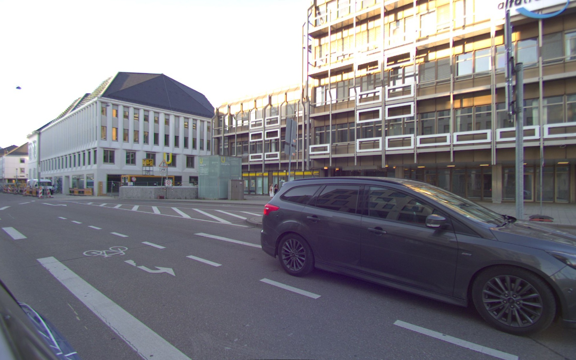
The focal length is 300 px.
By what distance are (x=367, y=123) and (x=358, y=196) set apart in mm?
25599

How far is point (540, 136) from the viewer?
746 inches

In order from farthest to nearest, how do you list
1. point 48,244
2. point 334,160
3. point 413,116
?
point 334,160
point 413,116
point 48,244

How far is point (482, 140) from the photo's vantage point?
2142 cm

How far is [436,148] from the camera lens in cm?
2333

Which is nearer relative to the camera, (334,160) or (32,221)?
(32,221)

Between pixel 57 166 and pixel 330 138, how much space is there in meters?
53.2

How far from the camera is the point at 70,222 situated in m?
10.7

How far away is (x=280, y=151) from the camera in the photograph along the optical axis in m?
42.8

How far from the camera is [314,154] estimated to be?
1144 inches

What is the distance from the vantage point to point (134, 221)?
10.7 m

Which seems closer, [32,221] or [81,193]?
[32,221]

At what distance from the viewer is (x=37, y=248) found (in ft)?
21.3

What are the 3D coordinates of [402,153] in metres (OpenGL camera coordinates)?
(9.51, 1.97, -23.90)

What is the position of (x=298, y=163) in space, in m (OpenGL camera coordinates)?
(1.78, 1.72, -34.25)

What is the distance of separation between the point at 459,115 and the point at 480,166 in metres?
5.70

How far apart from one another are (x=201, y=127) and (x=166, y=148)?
25.4ft

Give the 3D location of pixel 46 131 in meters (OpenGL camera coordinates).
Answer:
(-50.02, 9.80, -63.16)

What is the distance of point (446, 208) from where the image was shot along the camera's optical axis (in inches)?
131

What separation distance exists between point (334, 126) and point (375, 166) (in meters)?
5.44

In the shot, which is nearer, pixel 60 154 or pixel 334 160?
pixel 334 160

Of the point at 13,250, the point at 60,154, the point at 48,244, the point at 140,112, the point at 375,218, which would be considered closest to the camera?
the point at 375,218

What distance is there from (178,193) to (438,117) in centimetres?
2364
